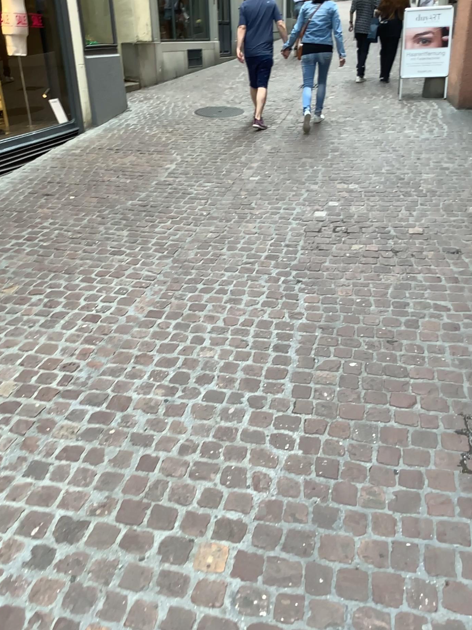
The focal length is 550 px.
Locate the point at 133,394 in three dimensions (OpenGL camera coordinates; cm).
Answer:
(-46, -35, -244)

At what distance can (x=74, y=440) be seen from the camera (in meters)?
2.20

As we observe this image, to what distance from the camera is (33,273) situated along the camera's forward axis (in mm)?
3528

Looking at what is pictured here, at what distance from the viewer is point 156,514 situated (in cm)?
186

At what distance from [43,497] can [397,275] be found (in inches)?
90.7

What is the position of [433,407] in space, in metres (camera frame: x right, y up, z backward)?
(0.82, -0.38, -2.26)

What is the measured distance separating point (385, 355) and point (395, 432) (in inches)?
20.9

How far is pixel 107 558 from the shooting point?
1.72m

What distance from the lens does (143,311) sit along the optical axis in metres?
3.06

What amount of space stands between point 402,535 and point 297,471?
1.38ft

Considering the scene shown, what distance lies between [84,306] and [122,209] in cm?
162

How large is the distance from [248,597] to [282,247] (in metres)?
2.50

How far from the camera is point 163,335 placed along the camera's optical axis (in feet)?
9.34

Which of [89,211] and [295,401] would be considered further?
[89,211]

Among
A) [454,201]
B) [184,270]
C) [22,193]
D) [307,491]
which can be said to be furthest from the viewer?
[22,193]

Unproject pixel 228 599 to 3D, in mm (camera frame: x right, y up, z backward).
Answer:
(-22, -822, -1593)

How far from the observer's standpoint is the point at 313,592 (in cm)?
160

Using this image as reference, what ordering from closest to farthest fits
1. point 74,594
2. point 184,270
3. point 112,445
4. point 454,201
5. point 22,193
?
point 74,594
point 112,445
point 184,270
point 454,201
point 22,193

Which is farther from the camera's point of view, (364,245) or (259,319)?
(364,245)

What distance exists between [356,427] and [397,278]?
1357 mm

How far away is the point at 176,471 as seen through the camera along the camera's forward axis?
79.7 inches

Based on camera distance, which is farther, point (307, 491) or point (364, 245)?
point (364, 245)

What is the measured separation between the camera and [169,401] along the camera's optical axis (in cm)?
238
